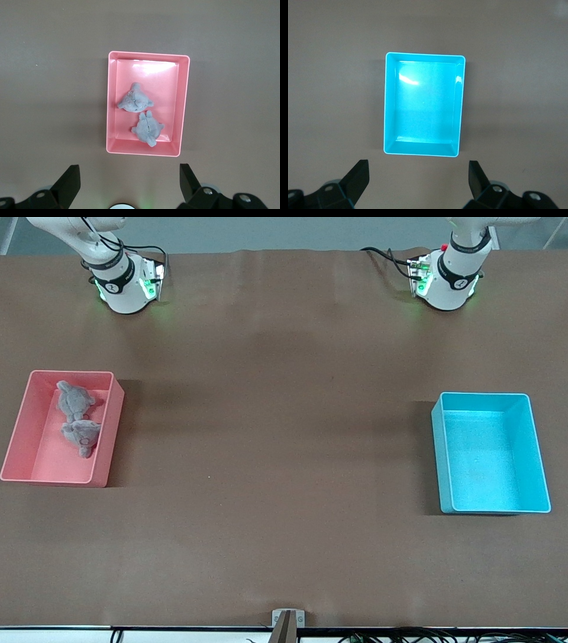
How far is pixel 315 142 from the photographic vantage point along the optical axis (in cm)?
63.8

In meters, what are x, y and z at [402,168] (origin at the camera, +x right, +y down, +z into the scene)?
(-0.104, 0.241, 0.649)

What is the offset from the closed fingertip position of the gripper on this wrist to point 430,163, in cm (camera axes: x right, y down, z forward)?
(1.6, 15.7, 48.3)

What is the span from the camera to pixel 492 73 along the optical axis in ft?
2.01

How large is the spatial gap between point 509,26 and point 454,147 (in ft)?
1.53

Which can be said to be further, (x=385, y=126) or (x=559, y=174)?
(x=559, y=174)

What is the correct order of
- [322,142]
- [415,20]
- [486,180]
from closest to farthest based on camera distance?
[486,180] → [415,20] → [322,142]

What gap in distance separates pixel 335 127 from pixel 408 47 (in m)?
0.40

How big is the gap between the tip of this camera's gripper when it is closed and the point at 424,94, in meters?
0.47

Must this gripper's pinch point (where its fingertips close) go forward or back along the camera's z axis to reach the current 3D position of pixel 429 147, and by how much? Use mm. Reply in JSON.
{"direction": "forward", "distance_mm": 442}

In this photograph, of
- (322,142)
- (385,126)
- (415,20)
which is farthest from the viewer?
(322,142)

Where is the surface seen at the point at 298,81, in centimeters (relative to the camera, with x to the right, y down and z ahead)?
(-47.8, -9.1, 61.3)

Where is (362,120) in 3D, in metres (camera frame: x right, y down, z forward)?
(-0.250, 0.054, 0.630)

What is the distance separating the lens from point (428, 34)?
0.60 m

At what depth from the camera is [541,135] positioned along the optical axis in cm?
63.7

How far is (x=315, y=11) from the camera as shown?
58.8 cm

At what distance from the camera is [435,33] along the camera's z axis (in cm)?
59.8

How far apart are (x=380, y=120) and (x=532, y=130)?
57.0 cm

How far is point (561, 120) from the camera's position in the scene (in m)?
0.63

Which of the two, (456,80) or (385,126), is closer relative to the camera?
(385,126)

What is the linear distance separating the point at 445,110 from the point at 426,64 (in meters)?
0.18

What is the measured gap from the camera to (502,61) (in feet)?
2.00

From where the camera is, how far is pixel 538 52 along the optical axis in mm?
605

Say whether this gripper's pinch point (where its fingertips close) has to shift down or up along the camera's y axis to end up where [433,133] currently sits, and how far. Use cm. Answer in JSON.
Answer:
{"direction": "down", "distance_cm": 3.8}

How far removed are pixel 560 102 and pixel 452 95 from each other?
0.40m

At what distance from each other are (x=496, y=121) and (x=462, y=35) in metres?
0.34
